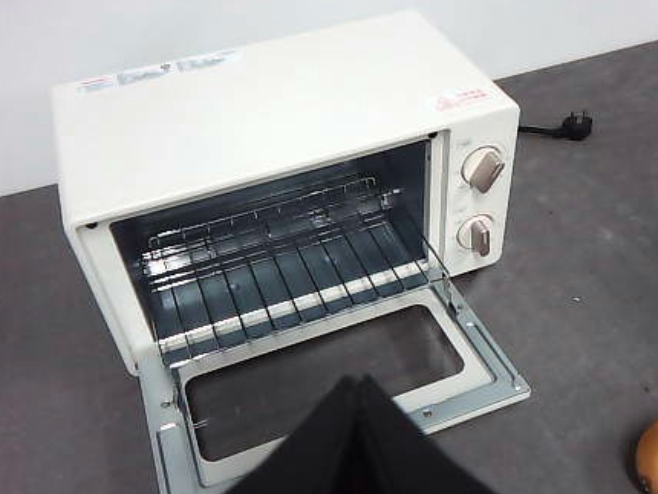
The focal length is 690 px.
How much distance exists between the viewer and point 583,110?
90.2 centimetres

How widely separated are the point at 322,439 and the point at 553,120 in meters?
0.865

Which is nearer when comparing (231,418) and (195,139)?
(195,139)

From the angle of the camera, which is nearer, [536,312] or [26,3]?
[536,312]

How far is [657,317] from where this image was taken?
64.1cm

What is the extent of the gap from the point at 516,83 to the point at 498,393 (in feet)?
1.843

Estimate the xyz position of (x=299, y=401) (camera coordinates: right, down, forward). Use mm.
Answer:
(-26, 135, 606)

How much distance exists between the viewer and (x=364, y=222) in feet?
2.343

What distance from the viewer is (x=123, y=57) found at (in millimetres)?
807

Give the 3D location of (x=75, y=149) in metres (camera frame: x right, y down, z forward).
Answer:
(-0.196, -0.076, 0.550)

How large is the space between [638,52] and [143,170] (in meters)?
0.786

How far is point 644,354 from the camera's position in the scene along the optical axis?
2.004 feet

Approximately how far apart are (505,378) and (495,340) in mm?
88

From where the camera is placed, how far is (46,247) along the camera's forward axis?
78.4cm

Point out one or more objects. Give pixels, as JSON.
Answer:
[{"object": "oven", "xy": [285, 184]}]

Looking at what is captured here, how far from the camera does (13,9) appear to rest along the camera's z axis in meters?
0.742

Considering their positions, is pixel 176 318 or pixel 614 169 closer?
pixel 176 318

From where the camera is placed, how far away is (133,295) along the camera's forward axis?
1.809ft
